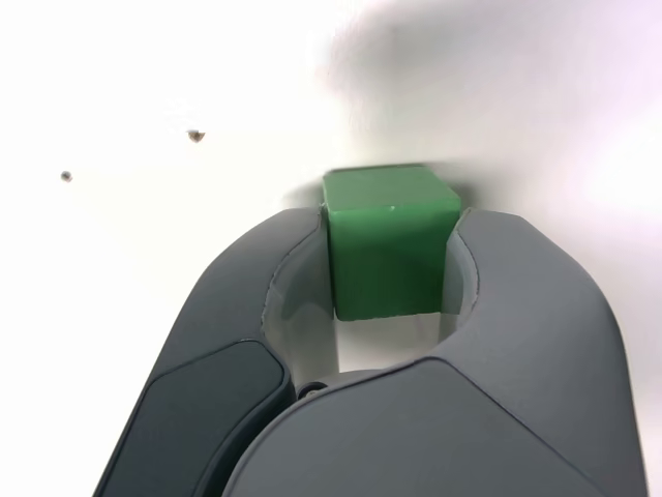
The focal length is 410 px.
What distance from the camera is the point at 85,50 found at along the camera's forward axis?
14.4 cm

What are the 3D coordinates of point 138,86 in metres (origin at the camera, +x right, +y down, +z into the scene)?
(-0.071, -0.061, 0.149)

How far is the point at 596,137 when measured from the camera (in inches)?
6.14

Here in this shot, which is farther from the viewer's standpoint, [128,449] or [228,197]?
[228,197]

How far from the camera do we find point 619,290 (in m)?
0.185

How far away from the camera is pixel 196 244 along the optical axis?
0.176 m

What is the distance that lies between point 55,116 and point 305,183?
10.0 centimetres

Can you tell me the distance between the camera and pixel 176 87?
14.9 cm

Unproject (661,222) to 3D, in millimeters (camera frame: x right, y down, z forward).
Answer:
(142, -12, 171)

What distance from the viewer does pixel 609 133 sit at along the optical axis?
155 millimetres

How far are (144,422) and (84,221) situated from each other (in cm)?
13.8

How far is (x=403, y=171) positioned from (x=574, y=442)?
0.349ft

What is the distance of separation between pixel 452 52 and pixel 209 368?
0.134m

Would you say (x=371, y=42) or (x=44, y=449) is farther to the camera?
(x=44, y=449)

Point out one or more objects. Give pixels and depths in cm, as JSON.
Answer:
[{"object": "green cube", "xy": [389, 243], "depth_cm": 11.5}]

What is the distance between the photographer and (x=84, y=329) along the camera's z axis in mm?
195

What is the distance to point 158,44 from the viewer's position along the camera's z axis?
14.3 cm

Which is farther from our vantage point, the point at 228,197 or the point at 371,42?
the point at 228,197
